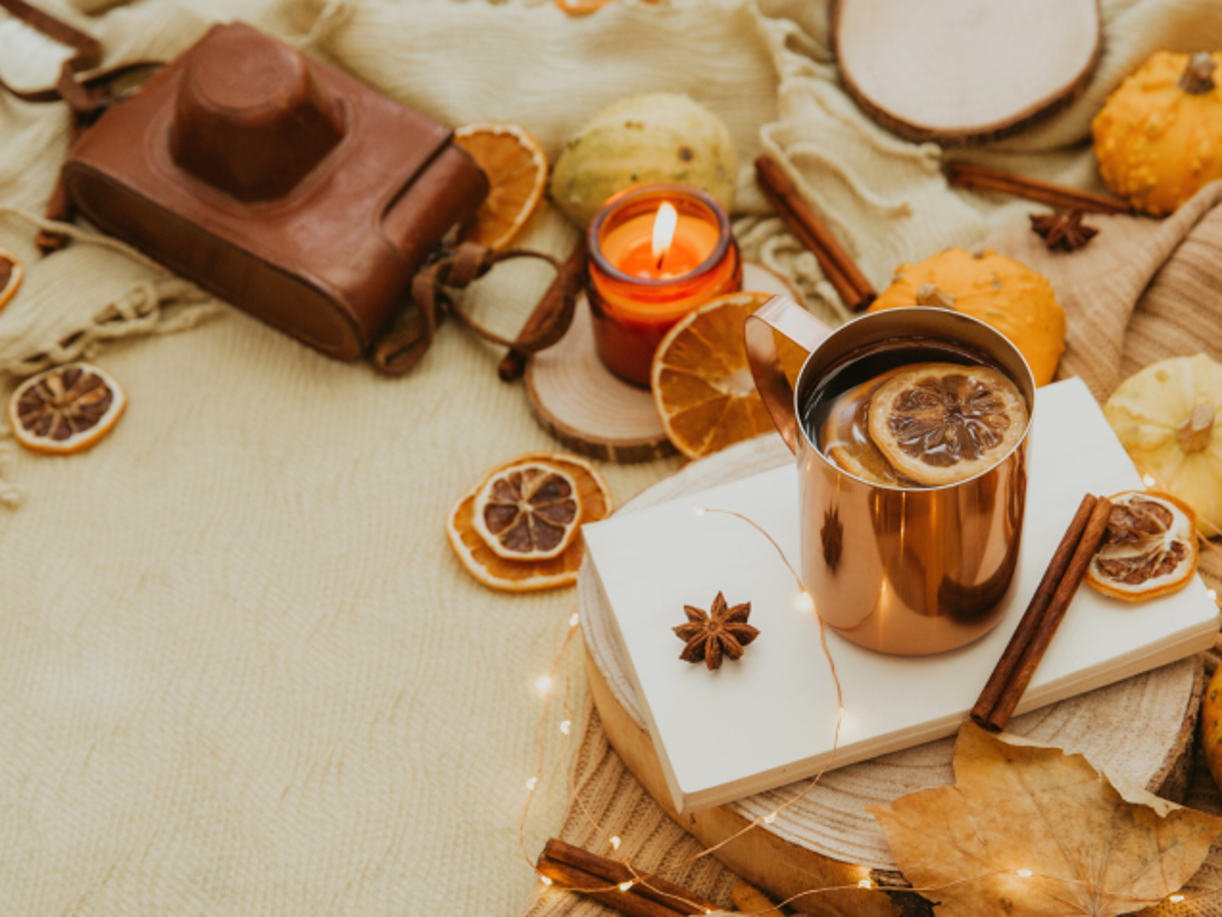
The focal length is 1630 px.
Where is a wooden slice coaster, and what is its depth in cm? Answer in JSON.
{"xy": [844, 793], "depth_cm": 60.4}
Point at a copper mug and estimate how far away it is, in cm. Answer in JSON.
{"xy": [886, 527], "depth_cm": 53.9}
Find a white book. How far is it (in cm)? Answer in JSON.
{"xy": [879, 691], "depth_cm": 59.7}
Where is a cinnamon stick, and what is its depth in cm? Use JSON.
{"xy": [1032, 616], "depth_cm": 60.0}
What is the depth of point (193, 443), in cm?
83.9
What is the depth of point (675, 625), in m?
0.62
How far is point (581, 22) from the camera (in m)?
0.92
